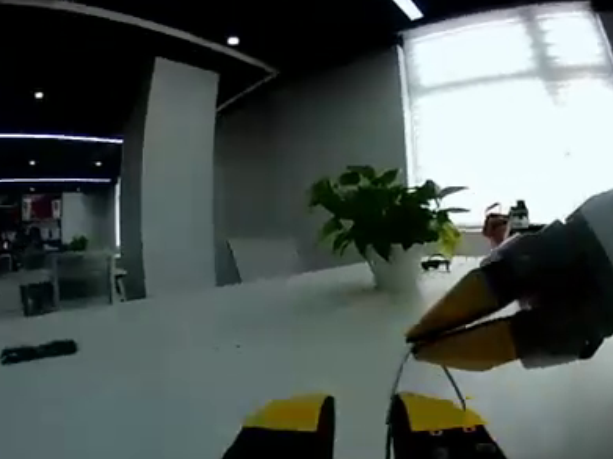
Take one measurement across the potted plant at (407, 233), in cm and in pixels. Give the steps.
Actual size ≈ 37.4 cm
Edges: (328, 213), (454, 246)
Apparent size = √((454 - 328)² + (246 - 213)²) = 130 px
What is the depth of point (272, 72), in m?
2.974
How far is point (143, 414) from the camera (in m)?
0.238
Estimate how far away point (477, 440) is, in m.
0.075
